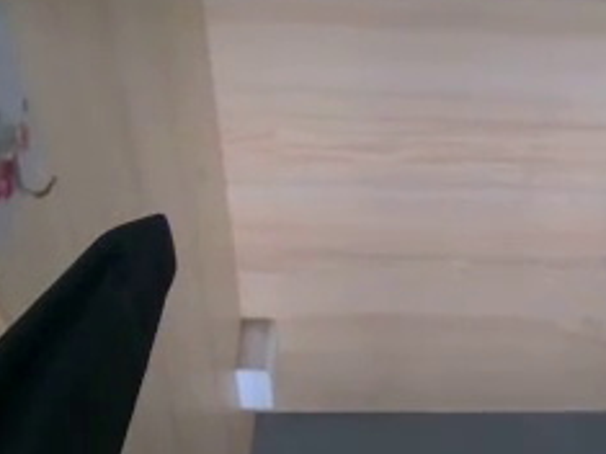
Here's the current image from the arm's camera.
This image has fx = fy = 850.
[request] For this image, determine the depth of the spot at <287, 251>. I need it in centimeters. No need to be exact. Number only.
[reply] 102
[request] Need depth of the spot at <295, 287> from the camera. I need it in centimeters. No need to be exact. Number only.
[reply] 106
[request] What depth does the camera see the spot at <457, 313> at, in centimeters? No need to be exact. Number only.
[reply] 109
